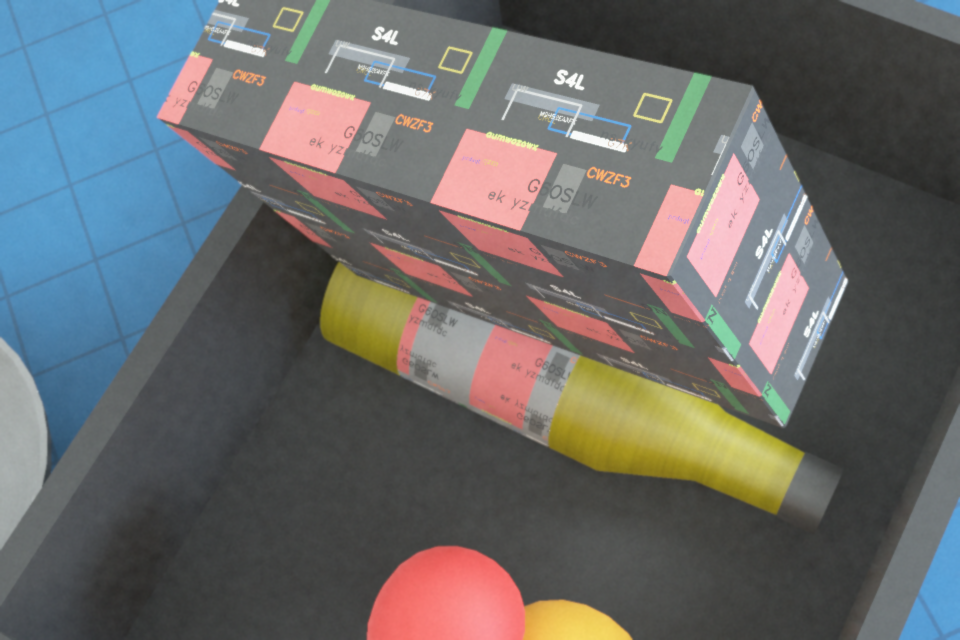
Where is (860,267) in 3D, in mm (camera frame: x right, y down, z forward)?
(178, -25, 652)

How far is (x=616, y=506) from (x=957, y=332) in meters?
0.175

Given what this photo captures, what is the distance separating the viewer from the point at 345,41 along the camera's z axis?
0.464 meters

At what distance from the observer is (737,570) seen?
1.975 ft

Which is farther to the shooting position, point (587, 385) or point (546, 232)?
point (587, 385)

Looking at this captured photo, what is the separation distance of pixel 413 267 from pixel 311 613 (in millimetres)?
176

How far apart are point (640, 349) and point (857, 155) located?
233 mm

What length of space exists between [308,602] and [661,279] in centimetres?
29.2

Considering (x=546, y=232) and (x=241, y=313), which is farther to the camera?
(x=241, y=313)

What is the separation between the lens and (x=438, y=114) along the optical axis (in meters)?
0.437

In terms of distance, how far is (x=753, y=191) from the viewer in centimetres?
41.6

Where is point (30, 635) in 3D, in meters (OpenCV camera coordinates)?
(-0.173, 0.122, 0.537)

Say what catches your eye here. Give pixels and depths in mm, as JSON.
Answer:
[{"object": "bottle", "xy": [574, 401], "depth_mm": 581}]

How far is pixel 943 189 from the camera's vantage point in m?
0.654

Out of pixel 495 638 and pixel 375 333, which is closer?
pixel 495 638

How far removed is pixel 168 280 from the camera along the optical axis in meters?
0.690

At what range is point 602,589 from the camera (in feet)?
1.984

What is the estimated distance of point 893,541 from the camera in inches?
20.33
